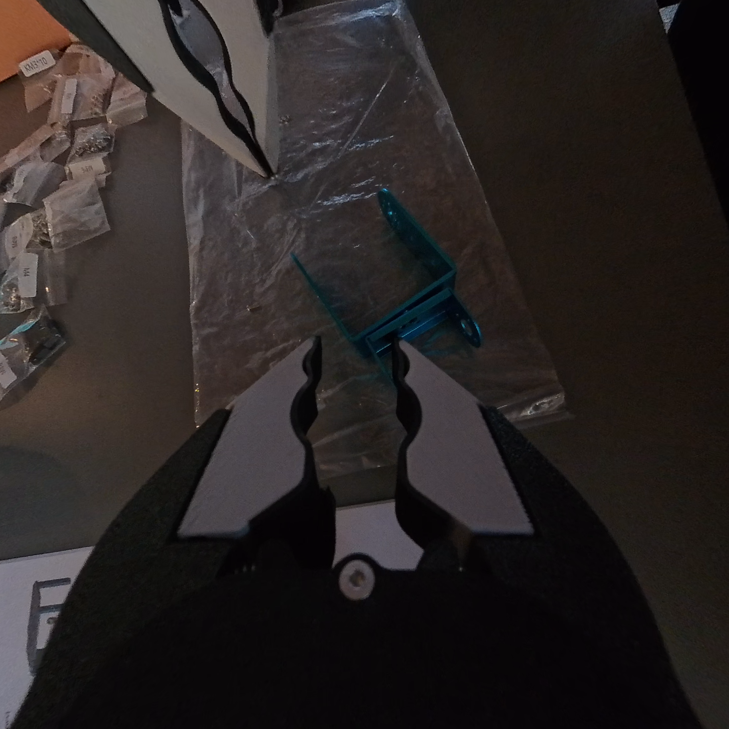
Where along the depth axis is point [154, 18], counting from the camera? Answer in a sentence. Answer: Its depth is about 0.129 meters.
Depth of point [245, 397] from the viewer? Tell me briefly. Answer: 0.097 meters from the camera.
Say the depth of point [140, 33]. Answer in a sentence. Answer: Point [140, 33] sits about 0.131 meters away.
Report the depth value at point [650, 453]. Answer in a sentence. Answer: I'd estimate 0.128 meters.
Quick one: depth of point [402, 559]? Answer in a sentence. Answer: It's about 0.134 meters away.
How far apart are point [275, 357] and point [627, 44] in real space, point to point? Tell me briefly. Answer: About 0.256 meters apart.
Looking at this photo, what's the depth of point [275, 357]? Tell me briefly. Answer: Roughly 0.172 meters from the viewpoint.
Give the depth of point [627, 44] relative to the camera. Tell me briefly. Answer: Approximately 0.181 meters.
